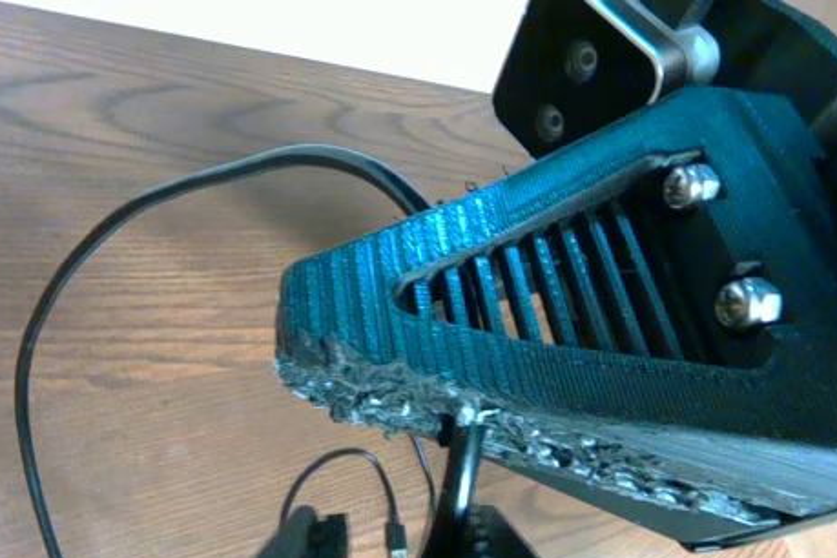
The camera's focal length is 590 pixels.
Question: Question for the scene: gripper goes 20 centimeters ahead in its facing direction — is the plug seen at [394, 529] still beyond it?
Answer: Yes.

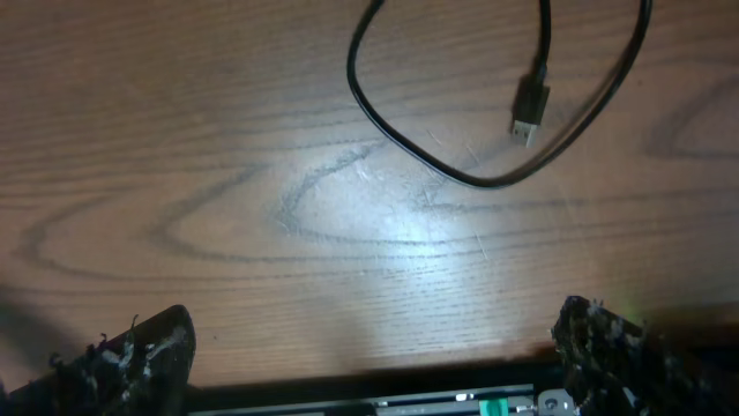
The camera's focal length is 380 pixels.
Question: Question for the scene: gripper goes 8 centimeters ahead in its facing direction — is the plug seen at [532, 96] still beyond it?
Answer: Yes.

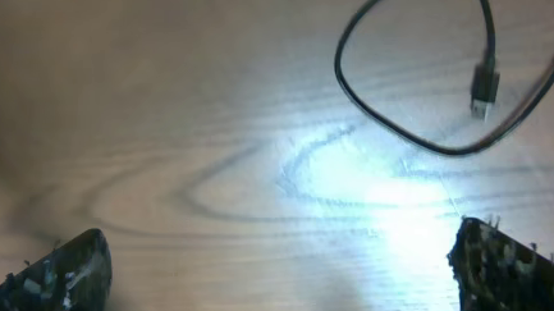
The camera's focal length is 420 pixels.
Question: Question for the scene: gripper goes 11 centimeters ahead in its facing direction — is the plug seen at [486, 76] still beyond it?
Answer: Yes.

